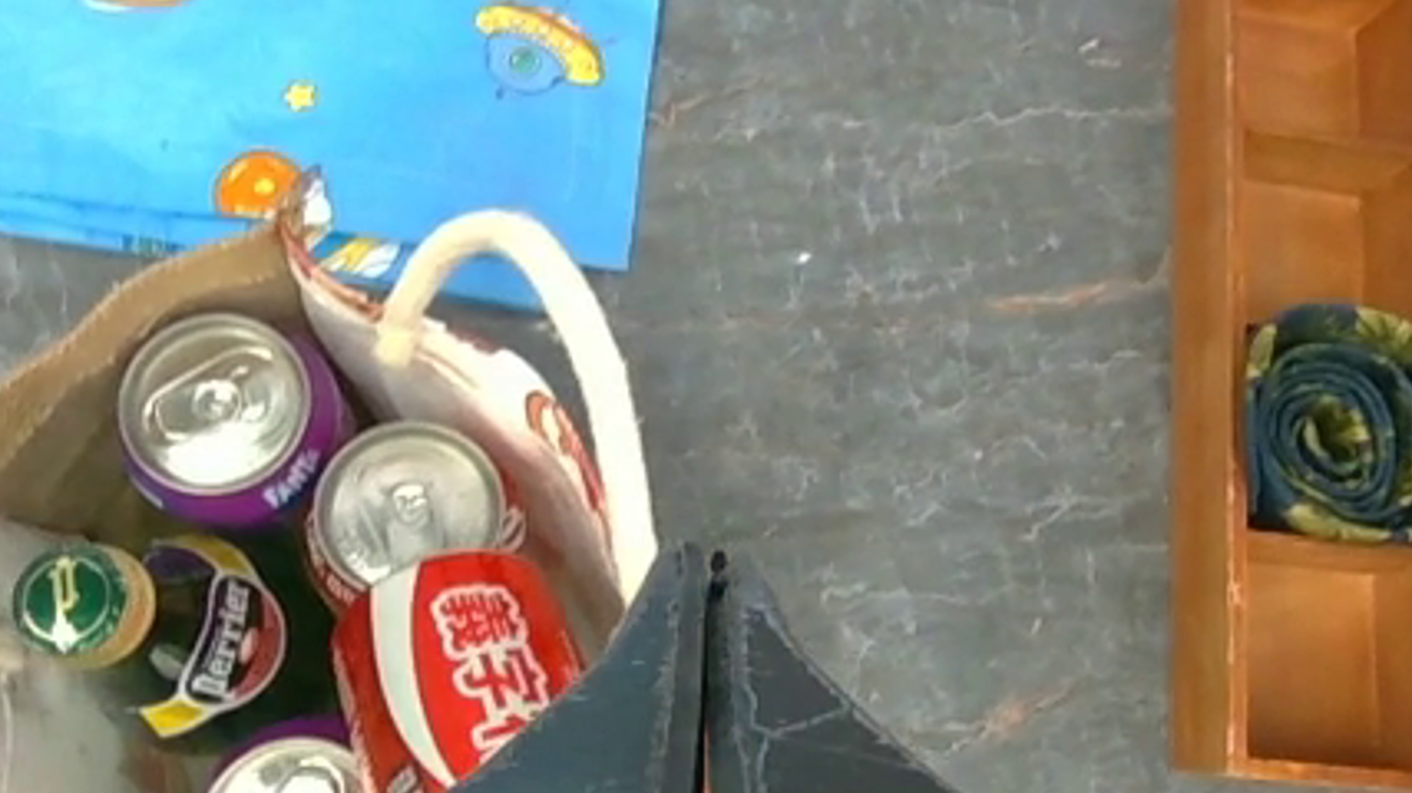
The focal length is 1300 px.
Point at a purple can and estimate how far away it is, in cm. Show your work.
Location: (236, 417)
Opposite edges: (120, 422), (352, 422)
Span in the image = 352 - 120 = 232 px
Actual span ~ 6.5 cm
Depth = focal length * actual span / span in the image = 1300 * 6.5 / 232 = 36.4 cm
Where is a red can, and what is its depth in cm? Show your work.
Location: (454, 649)
Opposite edges: (349, 719), (559, 614)
Span in the image = sqrt((559 - 349)**2 + (719 - 614)**2) = 235 px
Actual span ~ 6.2 cm
Depth = focal length * actual span / span in the image = 1300 * 6.2 / 235 = 34.3 cm
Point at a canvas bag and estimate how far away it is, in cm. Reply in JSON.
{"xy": [21, 474], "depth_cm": 36.1}
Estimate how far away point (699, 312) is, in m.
0.520
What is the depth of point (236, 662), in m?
0.348
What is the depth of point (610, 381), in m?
0.260
